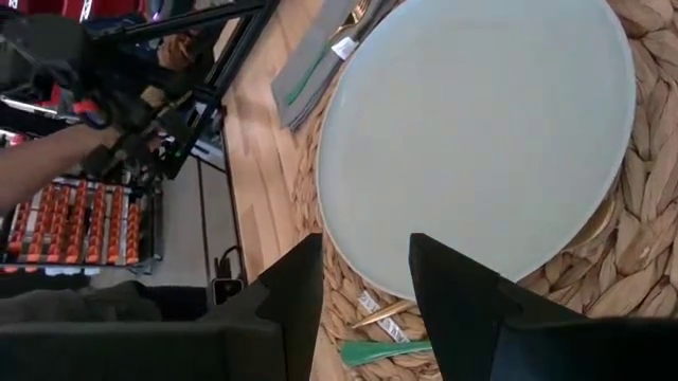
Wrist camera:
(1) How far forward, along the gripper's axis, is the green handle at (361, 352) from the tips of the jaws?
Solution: 14.4 cm forward.
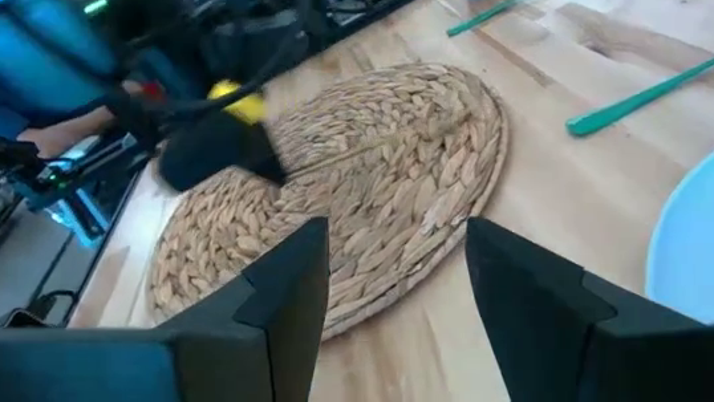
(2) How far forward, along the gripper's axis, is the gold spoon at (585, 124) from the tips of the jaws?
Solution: 20.8 cm forward.
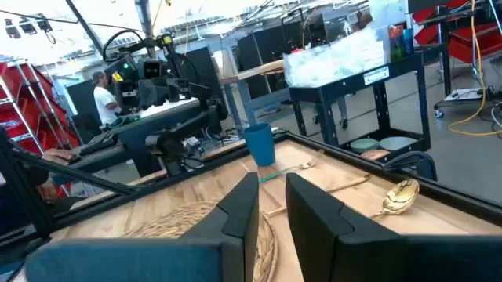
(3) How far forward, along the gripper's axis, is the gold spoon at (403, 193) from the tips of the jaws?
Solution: 23.7 cm forward.
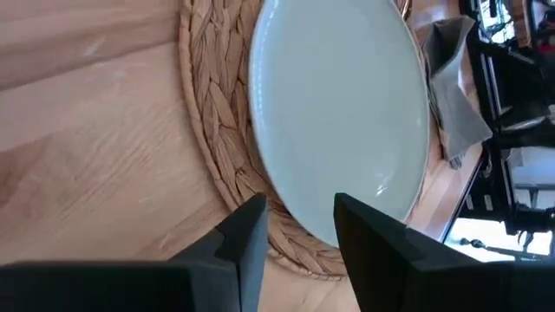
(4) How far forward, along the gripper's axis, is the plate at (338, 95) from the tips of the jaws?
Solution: 17.8 cm forward.
